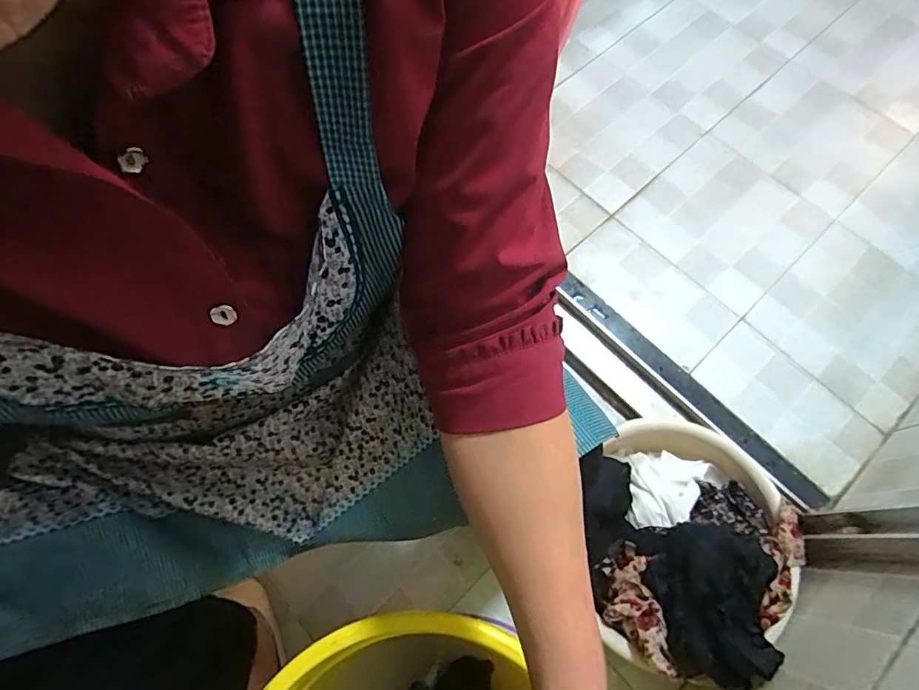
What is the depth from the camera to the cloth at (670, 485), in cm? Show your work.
Opposite edges: (629, 486), (729, 481)
True span parallel to the image plane ≈ 14.2 cm
Apparent span = sqrt((729 - 629)^2 + (486 - 481)^2) = 100 px
Focal length ≈ 500 px
Distance from the camera = focal length * true span / apparent span = 500 * 14.2 / 100 = 71.0 cm
